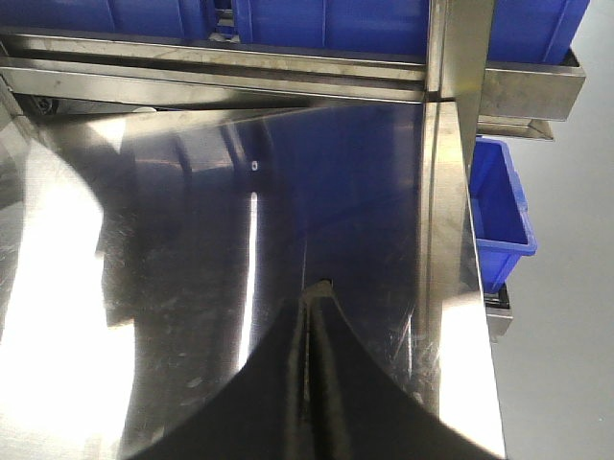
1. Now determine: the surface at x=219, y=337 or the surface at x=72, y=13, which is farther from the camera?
the surface at x=72, y=13
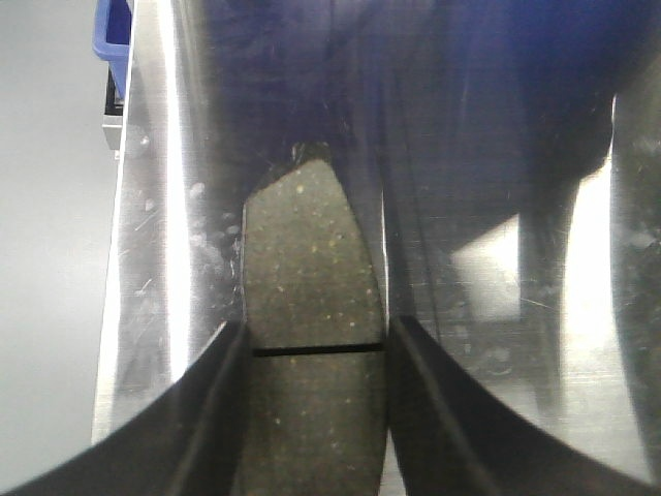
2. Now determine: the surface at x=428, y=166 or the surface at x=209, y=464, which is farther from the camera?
the surface at x=428, y=166
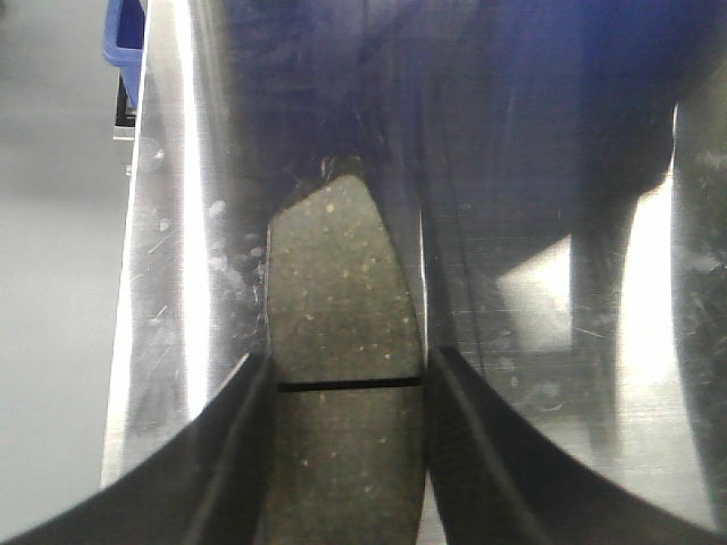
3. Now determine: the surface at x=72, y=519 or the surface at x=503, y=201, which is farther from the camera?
the surface at x=503, y=201
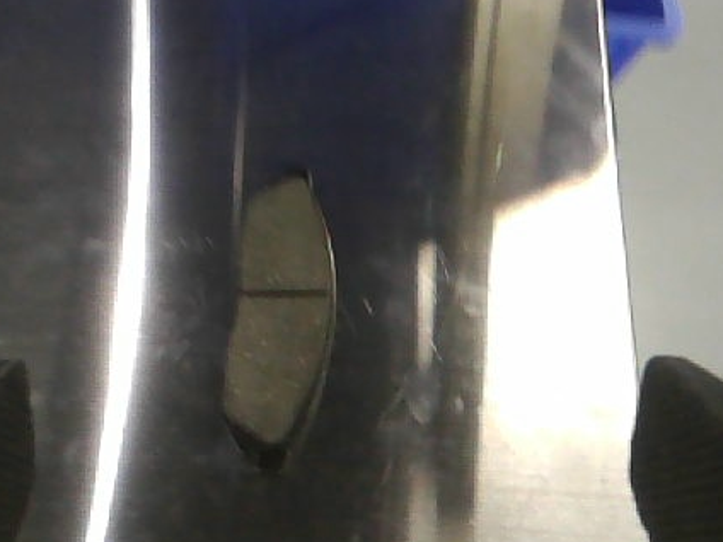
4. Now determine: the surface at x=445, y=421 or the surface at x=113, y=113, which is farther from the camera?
the surface at x=113, y=113
